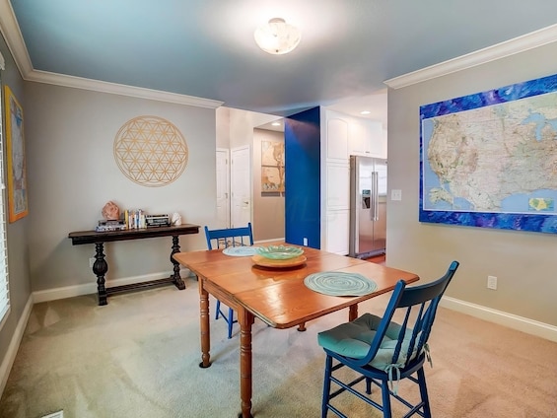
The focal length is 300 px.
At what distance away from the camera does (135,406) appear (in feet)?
5.16

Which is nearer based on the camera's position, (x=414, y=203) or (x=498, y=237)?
(x=498, y=237)

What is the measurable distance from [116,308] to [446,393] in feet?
9.19

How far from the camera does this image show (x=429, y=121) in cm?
293

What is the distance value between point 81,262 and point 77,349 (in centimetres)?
139

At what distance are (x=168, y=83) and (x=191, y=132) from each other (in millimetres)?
743

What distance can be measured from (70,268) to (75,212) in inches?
24.0

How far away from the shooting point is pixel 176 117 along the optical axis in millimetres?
3739

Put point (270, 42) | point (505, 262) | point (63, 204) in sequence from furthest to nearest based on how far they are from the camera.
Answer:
point (63, 204) → point (505, 262) → point (270, 42)

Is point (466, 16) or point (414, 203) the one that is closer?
point (466, 16)

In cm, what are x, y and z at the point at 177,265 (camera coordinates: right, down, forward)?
(-121, 68, 356)

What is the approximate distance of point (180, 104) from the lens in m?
3.75

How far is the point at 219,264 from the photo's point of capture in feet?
5.96

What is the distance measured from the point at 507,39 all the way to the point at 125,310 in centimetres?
401

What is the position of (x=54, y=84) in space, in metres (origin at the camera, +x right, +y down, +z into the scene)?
(-2.29, -1.28, 3.02)

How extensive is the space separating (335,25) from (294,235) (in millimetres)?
3319

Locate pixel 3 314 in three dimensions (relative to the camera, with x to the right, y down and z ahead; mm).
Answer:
(-1625, 626, 1741)

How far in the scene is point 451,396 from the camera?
165 cm

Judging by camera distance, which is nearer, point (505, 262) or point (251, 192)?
point (505, 262)

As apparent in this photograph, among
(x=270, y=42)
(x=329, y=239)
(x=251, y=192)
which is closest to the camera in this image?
(x=270, y=42)

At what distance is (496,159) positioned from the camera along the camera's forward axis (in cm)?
250

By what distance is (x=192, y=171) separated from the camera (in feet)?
12.8

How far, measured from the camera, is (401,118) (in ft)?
10.5
